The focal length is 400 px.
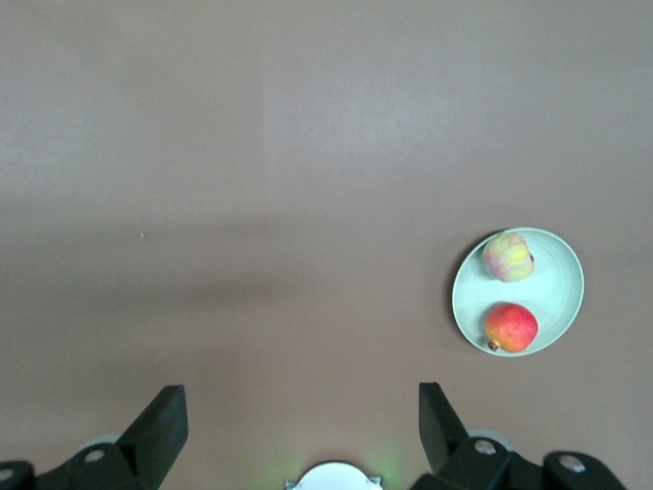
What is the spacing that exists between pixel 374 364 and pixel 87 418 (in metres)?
0.53

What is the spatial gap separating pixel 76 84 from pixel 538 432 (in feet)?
3.25

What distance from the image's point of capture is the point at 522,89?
607mm

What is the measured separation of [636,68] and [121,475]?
2.636 feet

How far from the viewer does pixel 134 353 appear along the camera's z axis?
679 mm

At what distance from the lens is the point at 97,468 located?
0.10 metres

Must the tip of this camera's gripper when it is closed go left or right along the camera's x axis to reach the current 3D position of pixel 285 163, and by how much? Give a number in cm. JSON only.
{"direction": "left", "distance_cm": 5.8}

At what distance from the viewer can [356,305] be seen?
26.56 inches

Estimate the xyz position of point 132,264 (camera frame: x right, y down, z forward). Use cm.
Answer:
(-32.4, 3.0, 64.6)

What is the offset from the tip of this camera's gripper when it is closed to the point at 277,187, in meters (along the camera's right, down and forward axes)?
(-0.072, -0.154, 0.464)

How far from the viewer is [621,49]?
1.965 ft

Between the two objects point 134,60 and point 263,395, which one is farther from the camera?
point 263,395

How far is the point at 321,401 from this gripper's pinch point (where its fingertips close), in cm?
59.1

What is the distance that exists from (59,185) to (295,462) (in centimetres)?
63.1

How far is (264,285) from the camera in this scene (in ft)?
2.17

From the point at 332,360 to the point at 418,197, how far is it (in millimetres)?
318

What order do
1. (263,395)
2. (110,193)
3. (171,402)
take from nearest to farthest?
1. (171,402)
2. (110,193)
3. (263,395)

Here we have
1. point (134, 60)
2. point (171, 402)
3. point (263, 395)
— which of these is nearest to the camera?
point (171, 402)

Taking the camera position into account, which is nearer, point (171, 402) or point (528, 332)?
point (171, 402)

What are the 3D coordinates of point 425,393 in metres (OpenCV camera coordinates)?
(0.034, 0.052, 0.139)

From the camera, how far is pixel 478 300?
2.209 feet

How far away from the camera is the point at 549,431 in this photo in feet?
2.43

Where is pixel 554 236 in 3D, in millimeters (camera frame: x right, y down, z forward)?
(367, -17, 639)

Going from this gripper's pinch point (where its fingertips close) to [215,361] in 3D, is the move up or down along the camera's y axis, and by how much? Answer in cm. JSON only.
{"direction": "down", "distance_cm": 14.2}

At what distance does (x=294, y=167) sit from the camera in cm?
62.2

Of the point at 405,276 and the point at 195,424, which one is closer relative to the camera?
the point at 405,276

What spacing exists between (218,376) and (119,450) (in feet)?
2.05
